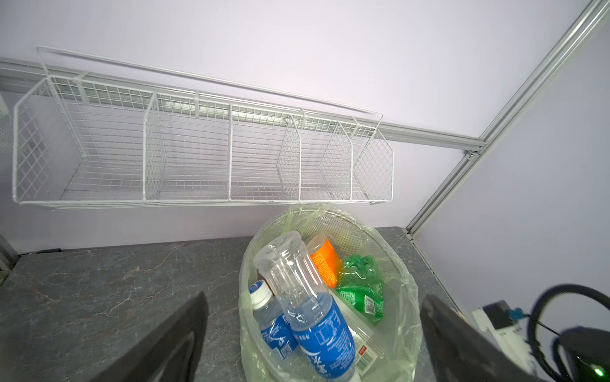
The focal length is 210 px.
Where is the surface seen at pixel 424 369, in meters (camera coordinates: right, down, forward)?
(0.286, 0.420, 0.531)

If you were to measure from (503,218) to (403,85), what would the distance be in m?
0.50

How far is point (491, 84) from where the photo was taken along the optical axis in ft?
1.83

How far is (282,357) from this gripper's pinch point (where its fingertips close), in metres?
0.24

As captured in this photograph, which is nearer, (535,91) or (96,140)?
(96,140)

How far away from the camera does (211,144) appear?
1.480 feet

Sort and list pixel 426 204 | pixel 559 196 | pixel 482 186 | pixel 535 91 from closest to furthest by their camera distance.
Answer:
pixel 559 196 < pixel 535 91 < pixel 482 186 < pixel 426 204

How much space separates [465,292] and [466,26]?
2.415 ft

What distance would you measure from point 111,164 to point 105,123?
85 millimetres

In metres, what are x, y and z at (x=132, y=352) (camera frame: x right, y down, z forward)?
(-0.053, 0.046, 0.065)

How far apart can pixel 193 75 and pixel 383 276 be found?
0.46 meters

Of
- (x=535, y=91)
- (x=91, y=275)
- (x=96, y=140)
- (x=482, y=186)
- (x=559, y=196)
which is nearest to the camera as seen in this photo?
(x=96, y=140)

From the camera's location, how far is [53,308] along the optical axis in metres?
0.42

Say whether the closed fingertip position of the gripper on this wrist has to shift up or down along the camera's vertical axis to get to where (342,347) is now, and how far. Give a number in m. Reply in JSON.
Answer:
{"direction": "down", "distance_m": 0.128}

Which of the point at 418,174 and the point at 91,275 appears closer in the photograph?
the point at 91,275

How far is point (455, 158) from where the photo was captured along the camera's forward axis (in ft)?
2.37

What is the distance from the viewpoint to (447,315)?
0.254 ft

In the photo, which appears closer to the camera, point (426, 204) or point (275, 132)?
point (275, 132)

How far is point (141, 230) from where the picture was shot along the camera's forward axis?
0.53 meters

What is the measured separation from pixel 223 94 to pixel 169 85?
8.3 centimetres

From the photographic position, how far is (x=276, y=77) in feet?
1.32

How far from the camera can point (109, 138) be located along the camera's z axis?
385 mm

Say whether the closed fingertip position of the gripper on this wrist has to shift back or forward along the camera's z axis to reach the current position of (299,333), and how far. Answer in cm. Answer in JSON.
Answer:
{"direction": "forward", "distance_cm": 16.1}

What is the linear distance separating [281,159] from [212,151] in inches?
6.04

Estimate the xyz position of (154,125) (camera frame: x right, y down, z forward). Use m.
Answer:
(-0.278, -0.104, 0.384)

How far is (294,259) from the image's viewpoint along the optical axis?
27.2cm

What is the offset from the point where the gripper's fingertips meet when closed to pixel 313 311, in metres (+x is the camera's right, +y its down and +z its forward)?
(0.006, 0.088, 0.164)
